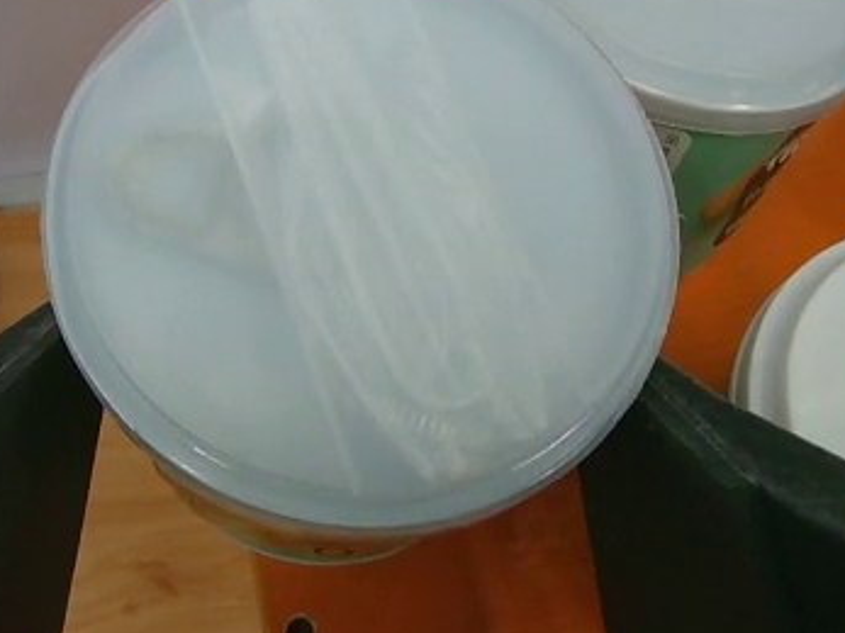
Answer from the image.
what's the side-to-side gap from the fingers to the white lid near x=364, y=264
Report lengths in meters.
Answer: 0.003 right
